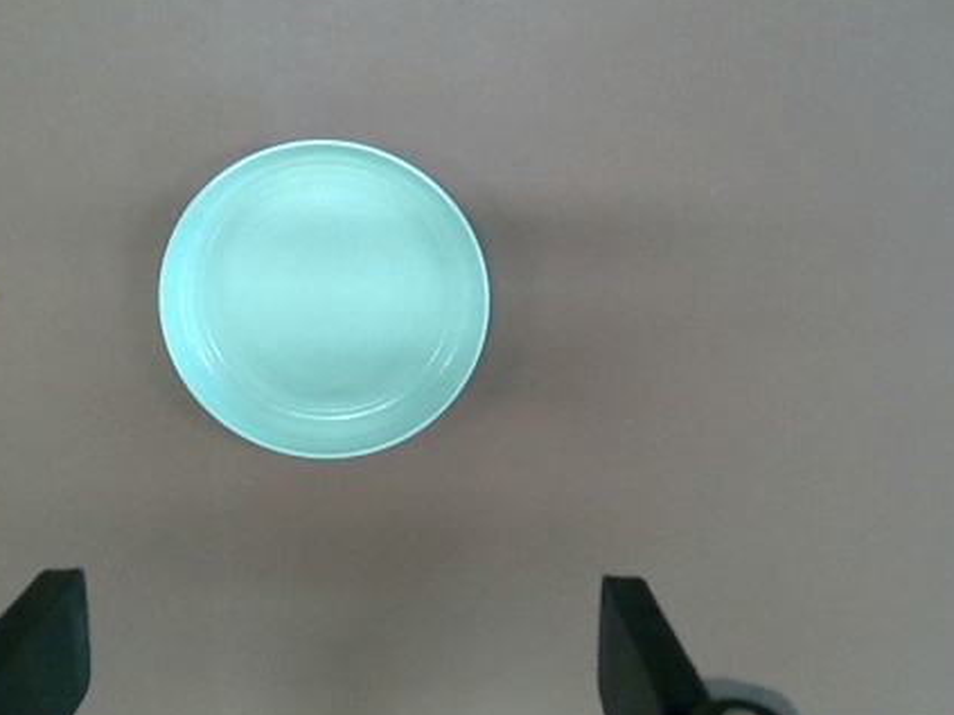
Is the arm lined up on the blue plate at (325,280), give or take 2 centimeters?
Nope

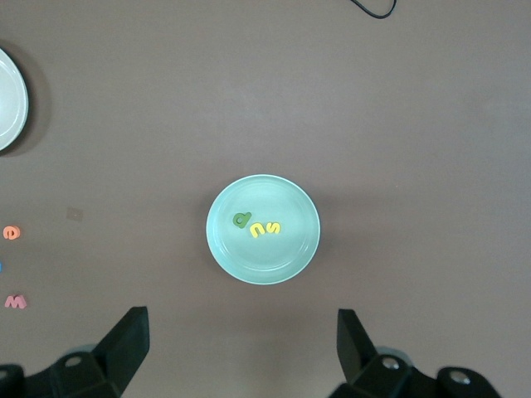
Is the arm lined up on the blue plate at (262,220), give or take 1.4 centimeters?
Nope

